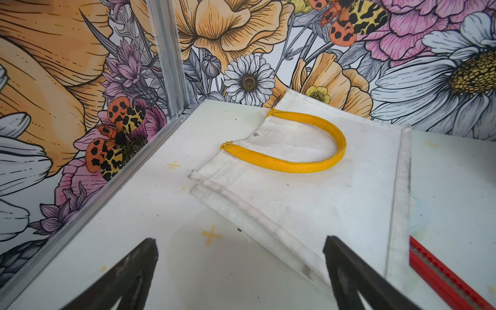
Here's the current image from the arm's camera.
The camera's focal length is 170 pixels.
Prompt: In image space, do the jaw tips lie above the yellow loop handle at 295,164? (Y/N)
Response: N

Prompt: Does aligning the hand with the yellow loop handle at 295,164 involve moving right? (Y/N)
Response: Y

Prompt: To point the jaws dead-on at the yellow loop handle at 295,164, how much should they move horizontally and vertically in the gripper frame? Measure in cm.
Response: 7.0 centimetres right / 3.1 centimetres down

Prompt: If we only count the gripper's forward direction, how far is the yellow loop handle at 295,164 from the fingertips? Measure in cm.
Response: 13.5 centimetres

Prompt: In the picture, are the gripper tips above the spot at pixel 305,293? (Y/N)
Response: Y

